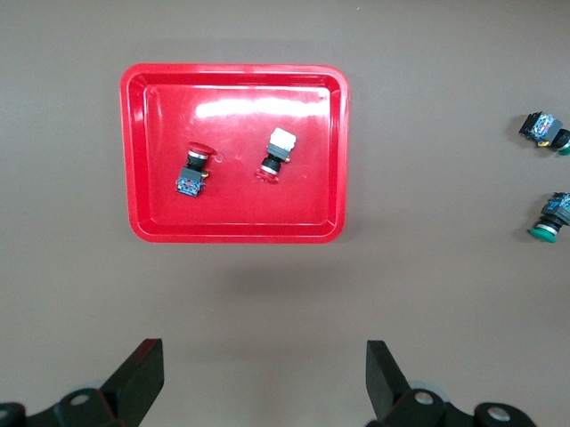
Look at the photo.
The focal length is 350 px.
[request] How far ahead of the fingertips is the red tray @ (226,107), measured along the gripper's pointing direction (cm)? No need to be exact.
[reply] 38 cm
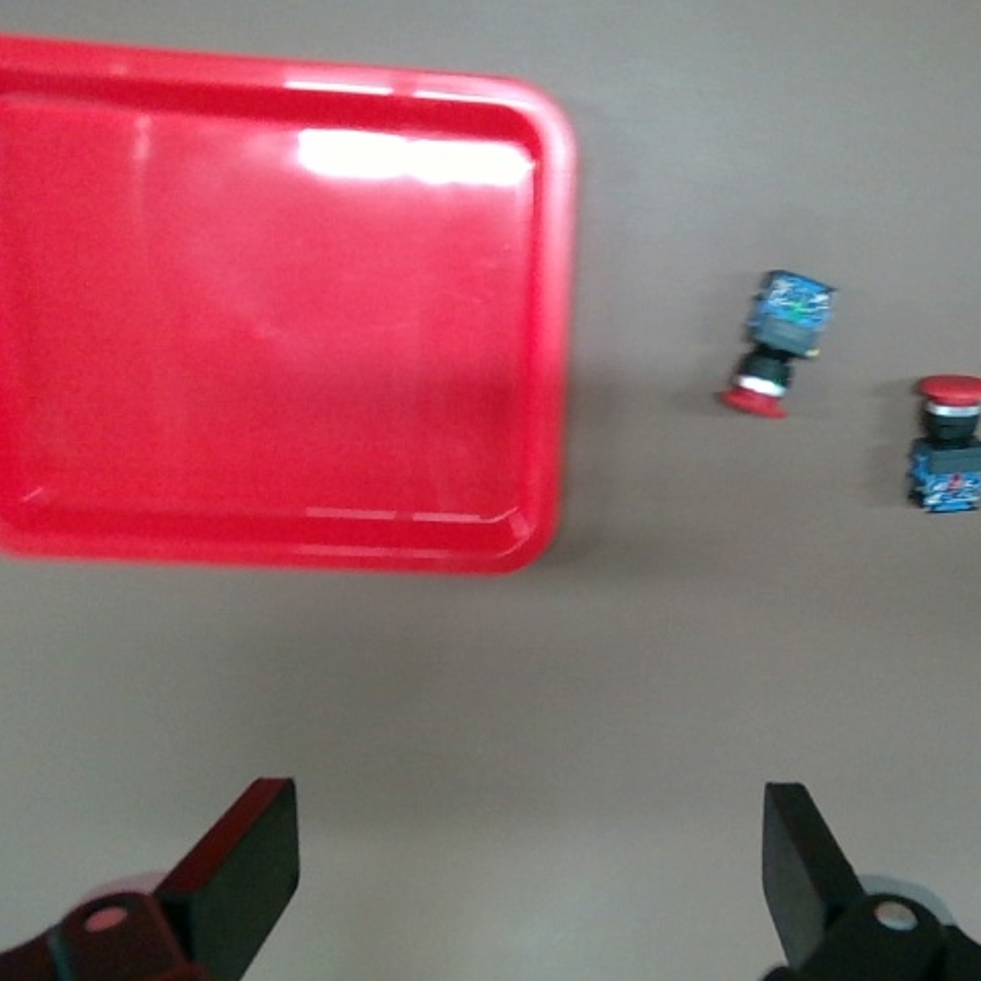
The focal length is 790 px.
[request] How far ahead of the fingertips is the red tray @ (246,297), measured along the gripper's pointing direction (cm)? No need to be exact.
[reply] 28 cm
